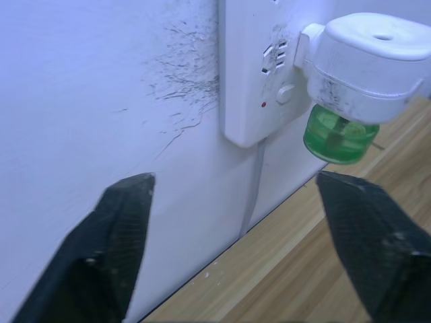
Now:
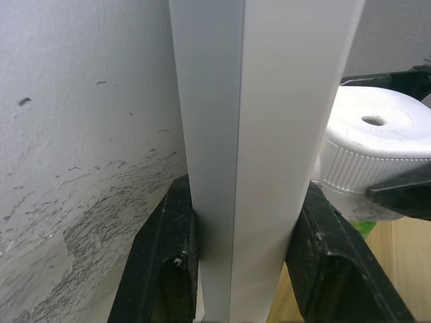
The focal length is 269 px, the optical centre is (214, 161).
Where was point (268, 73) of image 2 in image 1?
out of view
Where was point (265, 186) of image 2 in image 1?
out of view
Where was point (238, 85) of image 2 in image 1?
out of view
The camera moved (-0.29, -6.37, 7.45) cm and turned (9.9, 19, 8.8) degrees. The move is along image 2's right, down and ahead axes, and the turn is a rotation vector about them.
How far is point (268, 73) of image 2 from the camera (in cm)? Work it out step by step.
In image 1: out of view, so can't triangulate
Depth by eye ≈ 4.8 cm
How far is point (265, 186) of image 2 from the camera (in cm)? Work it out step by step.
In image 1: out of view, so can't triangulate
Depth by eye ≈ 5.9 cm
